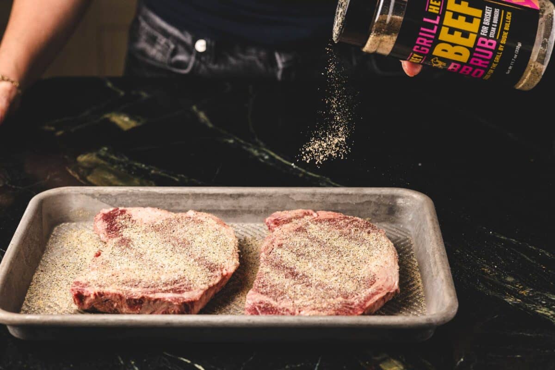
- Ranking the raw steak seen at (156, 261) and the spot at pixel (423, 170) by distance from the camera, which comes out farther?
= spot at pixel (423, 170)
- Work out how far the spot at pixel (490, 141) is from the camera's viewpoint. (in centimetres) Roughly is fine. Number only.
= 97
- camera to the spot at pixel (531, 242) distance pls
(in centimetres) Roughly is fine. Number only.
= 81
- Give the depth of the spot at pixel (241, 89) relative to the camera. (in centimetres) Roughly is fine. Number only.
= 105
